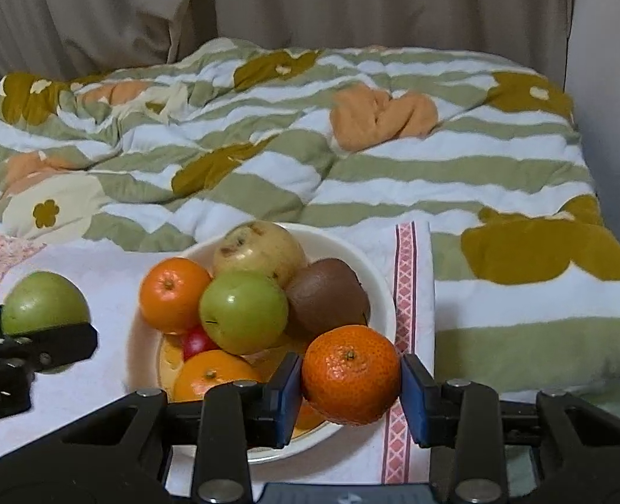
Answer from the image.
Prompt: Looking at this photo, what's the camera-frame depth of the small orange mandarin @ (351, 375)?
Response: 4.9 inches

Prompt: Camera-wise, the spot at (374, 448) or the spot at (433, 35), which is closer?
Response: the spot at (374, 448)

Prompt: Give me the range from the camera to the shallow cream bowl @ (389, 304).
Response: 11.6 inches

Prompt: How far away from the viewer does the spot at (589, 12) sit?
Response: 32.3 inches

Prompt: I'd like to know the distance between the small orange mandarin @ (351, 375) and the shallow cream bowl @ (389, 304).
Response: 6.9 inches

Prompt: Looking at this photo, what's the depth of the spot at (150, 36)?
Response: 51.0 inches

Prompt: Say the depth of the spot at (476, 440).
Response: 2.8 inches

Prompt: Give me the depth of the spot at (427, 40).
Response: 48.9 inches

